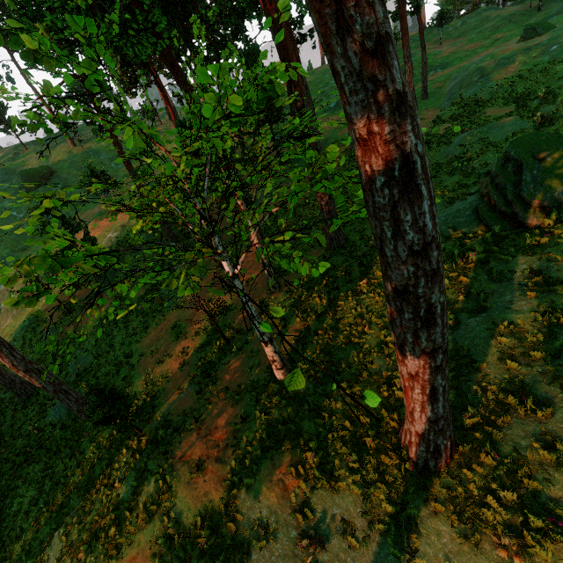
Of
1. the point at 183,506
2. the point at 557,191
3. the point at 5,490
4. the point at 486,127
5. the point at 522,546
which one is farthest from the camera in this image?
the point at 486,127

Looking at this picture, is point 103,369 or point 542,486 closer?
point 542,486

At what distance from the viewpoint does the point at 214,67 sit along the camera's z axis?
395 cm

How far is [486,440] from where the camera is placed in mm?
6629

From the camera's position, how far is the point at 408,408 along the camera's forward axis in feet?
20.3

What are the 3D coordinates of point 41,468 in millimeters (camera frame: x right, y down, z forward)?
(-13372, 10428, 15703)

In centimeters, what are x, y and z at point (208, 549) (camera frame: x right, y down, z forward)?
(-208, 769, 809)

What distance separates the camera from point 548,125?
15.5 m

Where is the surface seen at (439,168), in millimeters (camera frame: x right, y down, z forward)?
(10807, -7736, 19266)

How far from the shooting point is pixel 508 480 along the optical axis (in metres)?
5.96

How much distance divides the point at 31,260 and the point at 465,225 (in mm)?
14341

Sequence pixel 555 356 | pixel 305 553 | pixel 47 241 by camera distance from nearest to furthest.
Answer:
pixel 47 241, pixel 555 356, pixel 305 553

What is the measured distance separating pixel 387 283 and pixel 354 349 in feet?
23.5

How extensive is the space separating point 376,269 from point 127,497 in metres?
13.7

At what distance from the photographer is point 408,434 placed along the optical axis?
22.4 feet

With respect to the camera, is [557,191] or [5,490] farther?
[5,490]

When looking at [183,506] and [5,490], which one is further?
[5,490]

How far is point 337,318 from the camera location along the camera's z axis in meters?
12.6

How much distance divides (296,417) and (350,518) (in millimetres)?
3141

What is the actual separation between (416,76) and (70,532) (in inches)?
2212

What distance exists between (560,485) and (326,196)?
14633mm

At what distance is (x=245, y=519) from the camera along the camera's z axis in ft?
27.0

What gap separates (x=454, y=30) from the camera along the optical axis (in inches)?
1975
